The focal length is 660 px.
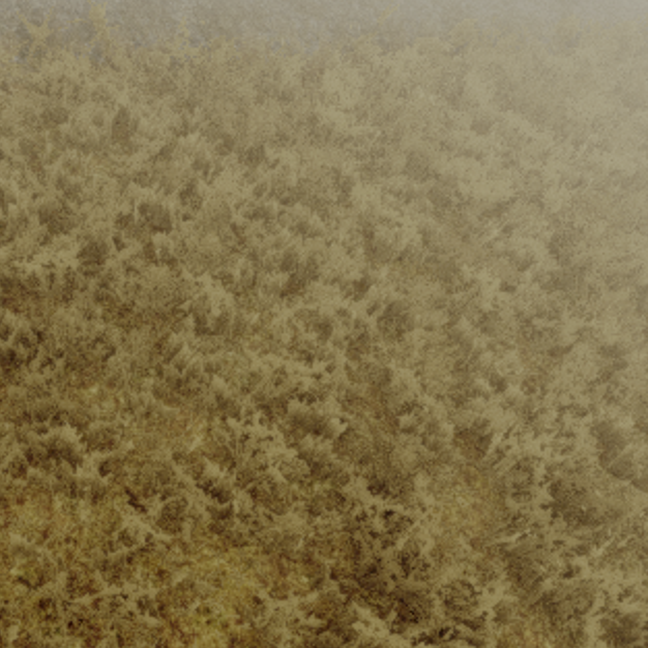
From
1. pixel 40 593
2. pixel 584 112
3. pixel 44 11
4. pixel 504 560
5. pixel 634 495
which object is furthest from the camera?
pixel 584 112

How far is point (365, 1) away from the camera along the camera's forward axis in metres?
10.1

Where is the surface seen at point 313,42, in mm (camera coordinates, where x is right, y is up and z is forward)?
(-234, 3770, 9300)

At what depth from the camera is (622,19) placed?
505 inches

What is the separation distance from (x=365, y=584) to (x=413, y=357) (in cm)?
191

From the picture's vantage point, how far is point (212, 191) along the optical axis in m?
6.40

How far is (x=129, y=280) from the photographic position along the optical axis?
212 inches

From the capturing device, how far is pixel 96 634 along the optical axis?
404 cm

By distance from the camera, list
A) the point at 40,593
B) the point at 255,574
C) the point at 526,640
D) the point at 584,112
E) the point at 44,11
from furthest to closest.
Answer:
the point at 584,112
the point at 44,11
the point at 526,640
the point at 255,574
the point at 40,593

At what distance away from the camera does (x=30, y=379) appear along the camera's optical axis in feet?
14.5

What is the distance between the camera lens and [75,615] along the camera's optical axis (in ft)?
13.2

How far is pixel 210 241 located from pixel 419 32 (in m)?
6.13

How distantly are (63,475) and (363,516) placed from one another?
2337 millimetres

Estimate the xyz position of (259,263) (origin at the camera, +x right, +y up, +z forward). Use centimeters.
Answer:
(-64, 54, 620)

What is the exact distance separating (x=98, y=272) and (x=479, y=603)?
4064 mm

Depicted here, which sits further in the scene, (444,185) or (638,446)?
(444,185)

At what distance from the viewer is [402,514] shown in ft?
16.8

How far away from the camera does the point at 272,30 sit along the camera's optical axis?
8998mm

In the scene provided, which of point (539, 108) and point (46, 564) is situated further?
point (539, 108)

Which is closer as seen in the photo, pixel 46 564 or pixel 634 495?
pixel 46 564

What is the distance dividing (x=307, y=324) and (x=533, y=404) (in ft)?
7.09

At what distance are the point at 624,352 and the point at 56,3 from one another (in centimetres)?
742

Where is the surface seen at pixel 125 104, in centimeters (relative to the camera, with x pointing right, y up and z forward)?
(-223, 241, 717)
